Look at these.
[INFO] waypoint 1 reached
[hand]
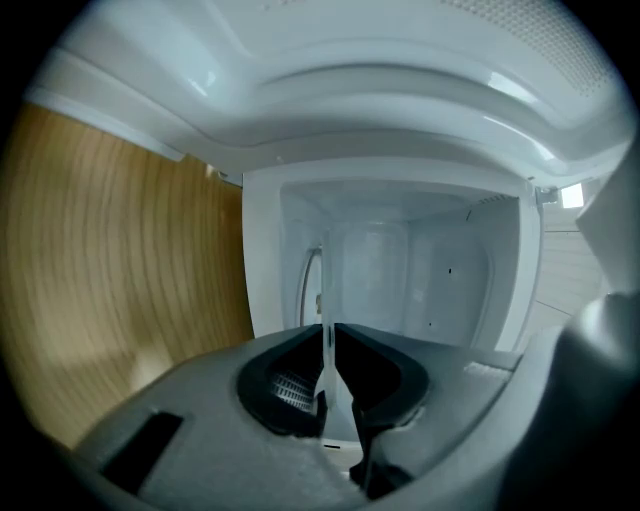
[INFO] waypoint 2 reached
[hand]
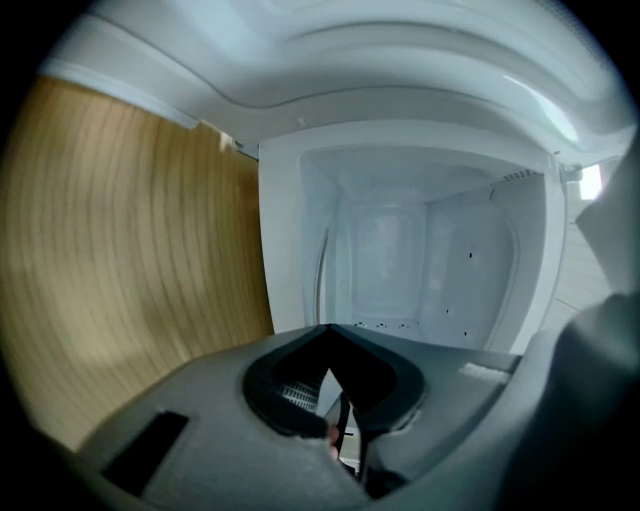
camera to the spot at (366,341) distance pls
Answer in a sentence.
Relative to the camera, the spot at (366,341) sits at a depth of 7.8 centimeters.
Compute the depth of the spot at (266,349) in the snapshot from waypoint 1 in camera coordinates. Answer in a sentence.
The spot at (266,349) in the snapshot from waypoint 1 appears at a camera distance of 6.4 centimeters.
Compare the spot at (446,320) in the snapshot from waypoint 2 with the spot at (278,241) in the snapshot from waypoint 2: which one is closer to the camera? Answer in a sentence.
From the camera's viewpoint, the closer of the spot at (446,320) in the snapshot from waypoint 2 and the spot at (278,241) in the snapshot from waypoint 2 is the spot at (278,241) in the snapshot from waypoint 2.
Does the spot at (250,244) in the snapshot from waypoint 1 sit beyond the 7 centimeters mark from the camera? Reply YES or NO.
YES.
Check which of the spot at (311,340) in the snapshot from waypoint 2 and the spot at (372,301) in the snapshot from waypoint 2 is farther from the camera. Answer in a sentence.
Comparing the spot at (372,301) in the snapshot from waypoint 2 and the spot at (311,340) in the snapshot from waypoint 2, the more distant object is the spot at (372,301) in the snapshot from waypoint 2.
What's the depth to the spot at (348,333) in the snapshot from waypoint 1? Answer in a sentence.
The range from the camera to the spot at (348,333) in the snapshot from waypoint 1 is 8.4 centimeters.
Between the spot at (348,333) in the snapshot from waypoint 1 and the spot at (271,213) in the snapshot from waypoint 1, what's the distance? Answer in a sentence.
Taking depth into account, the spot at (348,333) in the snapshot from waypoint 1 and the spot at (271,213) in the snapshot from waypoint 1 are 8.7 centimeters apart.
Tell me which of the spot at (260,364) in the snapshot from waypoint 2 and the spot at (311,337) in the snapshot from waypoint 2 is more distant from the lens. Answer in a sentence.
Given the spot at (260,364) in the snapshot from waypoint 2 and the spot at (311,337) in the snapshot from waypoint 2, the farther one from the lens is the spot at (311,337) in the snapshot from waypoint 2.
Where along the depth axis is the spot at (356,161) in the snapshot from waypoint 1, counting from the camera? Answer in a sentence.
The scene depth at the spot at (356,161) in the snapshot from waypoint 1 is 7.4 centimeters.
